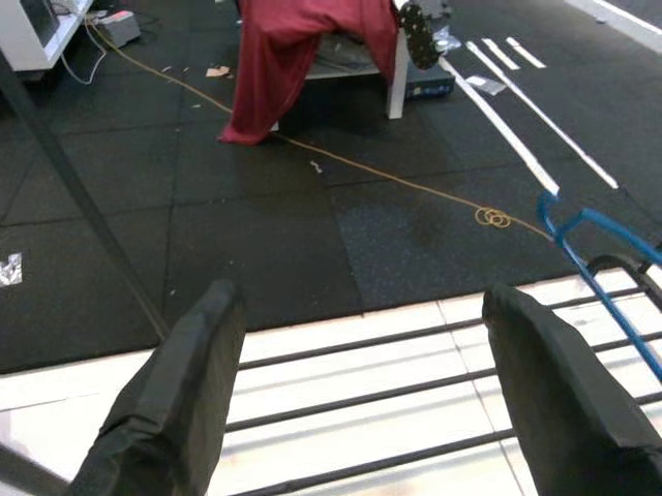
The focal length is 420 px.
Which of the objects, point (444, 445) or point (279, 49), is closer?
point (444, 445)

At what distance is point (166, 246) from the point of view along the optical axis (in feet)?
3.410

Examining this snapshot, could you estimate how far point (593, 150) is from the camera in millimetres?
1381

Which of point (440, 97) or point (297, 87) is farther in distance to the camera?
point (440, 97)

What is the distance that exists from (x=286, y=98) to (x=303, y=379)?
2.491ft

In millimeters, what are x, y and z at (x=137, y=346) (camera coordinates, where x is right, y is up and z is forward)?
(-416, -206, 890)

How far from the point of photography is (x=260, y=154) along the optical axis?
129.0cm

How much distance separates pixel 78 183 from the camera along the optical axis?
1.656ft

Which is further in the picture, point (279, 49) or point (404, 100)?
point (404, 100)

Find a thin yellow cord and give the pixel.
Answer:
[414, 185]

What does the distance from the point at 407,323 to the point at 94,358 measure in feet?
2.192

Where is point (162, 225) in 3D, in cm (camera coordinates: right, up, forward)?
(-44.0, 5.9, 108.5)

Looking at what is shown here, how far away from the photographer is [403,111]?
147.6cm

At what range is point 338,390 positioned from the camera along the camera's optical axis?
2.756 ft

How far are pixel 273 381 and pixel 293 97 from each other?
765mm

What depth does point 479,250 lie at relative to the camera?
107.3 cm

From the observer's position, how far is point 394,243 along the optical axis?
1076 millimetres

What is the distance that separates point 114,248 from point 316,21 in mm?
809
